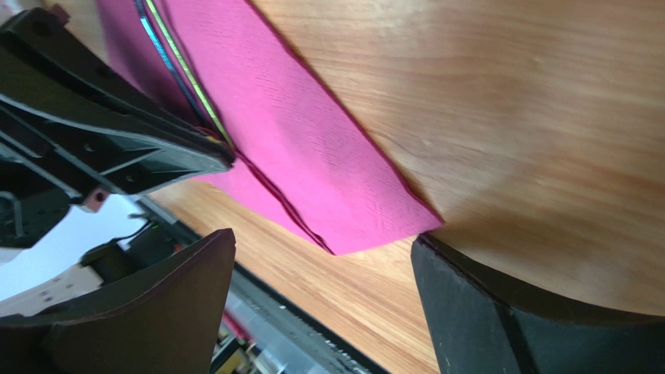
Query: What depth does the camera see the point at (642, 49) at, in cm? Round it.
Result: It's 7 cm away.
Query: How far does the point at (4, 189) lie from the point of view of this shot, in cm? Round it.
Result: That's 26 cm.
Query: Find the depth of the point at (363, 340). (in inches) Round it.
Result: 12 in.
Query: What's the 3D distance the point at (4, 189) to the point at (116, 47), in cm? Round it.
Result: That's roughly 13 cm.
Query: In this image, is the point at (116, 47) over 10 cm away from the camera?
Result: Yes.
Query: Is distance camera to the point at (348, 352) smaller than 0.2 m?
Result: No.
